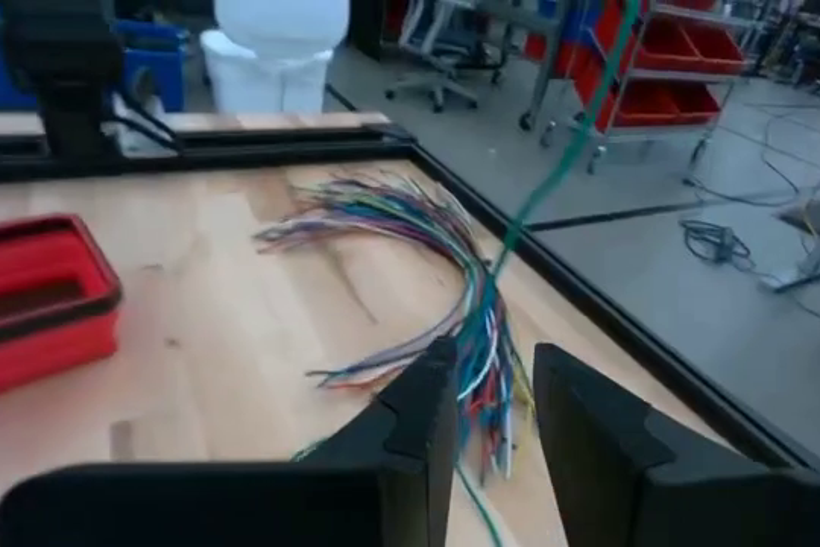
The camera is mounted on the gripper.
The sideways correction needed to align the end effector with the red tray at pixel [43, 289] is 12 inches left.
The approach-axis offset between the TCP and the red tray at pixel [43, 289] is 9 inches.
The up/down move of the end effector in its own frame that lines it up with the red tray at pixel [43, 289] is 3 inches down.
